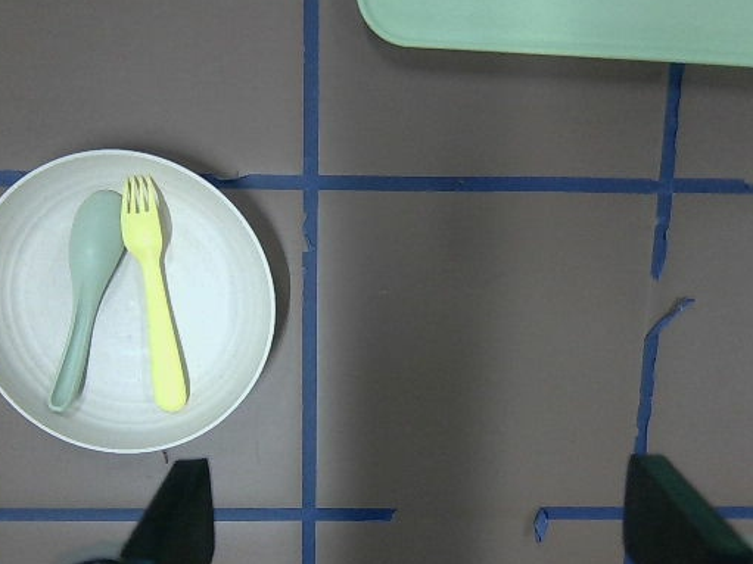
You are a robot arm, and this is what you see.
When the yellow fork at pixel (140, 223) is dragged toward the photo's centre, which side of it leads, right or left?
right

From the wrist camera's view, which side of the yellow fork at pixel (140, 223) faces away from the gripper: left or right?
left

